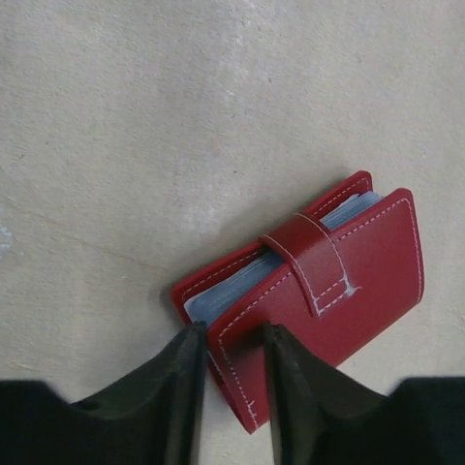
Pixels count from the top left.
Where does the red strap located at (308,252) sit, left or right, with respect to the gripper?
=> right
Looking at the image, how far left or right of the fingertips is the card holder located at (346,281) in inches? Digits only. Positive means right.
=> +1.8
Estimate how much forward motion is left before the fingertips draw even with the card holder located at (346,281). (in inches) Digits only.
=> 1.1
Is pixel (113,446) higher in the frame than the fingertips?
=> no
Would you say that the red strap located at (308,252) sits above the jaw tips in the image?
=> yes
